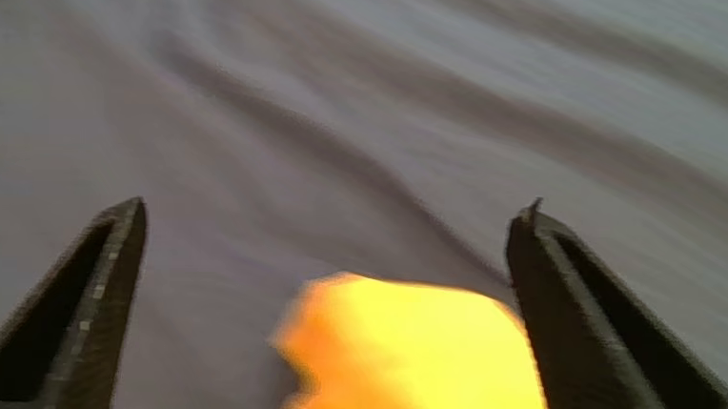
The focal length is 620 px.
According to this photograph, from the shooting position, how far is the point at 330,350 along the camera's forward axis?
0.658ft

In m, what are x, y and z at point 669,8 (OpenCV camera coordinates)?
(0.138, -0.089, 0.310)

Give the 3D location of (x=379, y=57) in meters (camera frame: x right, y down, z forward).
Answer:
(0.006, -0.067, 0.291)

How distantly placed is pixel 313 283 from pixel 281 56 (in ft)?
0.372

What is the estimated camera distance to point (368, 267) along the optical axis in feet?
0.793

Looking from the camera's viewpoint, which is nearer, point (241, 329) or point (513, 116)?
point (241, 329)

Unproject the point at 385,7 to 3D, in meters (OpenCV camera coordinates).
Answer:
(0.009, -0.094, 0.306)

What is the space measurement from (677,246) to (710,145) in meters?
0.050

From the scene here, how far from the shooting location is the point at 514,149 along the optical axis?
270mm

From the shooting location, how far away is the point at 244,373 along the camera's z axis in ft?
0.707

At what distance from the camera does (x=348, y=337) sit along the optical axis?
20.0 cm

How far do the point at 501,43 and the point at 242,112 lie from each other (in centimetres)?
12.2

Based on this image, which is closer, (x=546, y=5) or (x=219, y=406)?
(x=219, y=406)

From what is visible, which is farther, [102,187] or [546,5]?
[546,5]

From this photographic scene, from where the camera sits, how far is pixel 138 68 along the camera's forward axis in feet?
0.919

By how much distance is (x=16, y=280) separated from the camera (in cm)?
22.3

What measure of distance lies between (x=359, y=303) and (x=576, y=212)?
4.05 inches

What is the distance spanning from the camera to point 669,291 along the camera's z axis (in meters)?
0.245

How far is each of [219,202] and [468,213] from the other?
0.329 ft

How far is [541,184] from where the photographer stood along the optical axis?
26.3 centimetres

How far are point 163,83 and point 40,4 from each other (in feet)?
0.278
